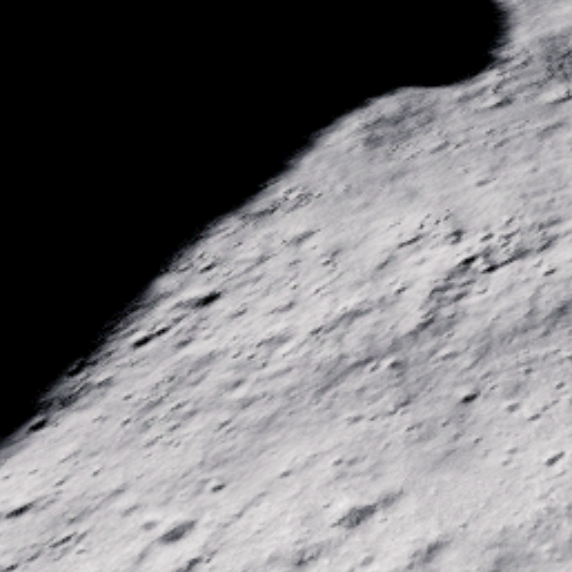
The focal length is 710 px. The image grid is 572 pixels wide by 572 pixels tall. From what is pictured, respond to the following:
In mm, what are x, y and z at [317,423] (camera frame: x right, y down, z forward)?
(623, 2967, 15006)

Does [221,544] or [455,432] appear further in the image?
[455,432]

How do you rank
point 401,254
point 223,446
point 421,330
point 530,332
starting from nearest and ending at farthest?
point 223,446, point 530,332, point 421,330, point 401,254

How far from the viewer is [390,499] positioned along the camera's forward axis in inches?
498

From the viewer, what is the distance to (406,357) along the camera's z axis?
1638 centimetres

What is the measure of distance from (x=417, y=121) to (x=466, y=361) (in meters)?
15.3

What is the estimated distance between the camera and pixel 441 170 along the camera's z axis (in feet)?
80.9

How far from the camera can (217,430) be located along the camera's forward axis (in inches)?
612

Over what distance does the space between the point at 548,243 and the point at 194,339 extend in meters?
9.09

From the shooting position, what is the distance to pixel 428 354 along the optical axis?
53.3 ft

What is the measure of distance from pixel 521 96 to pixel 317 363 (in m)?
16.8

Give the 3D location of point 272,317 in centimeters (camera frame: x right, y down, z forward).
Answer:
(-42, 93, 1923)

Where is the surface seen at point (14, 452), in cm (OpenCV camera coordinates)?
(-664, 407, 1628)

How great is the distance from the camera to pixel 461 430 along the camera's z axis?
546 inches

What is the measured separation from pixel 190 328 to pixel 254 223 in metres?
5.66

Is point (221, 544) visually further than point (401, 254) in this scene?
No

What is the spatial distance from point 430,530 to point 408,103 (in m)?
22.2

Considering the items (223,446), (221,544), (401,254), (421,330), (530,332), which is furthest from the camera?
(401,254)

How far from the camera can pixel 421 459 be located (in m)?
13.4

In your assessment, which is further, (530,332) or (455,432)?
(530,332)

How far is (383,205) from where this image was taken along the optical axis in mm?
23246

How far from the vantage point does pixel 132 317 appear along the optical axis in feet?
67.8

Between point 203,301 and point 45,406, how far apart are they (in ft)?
18.0
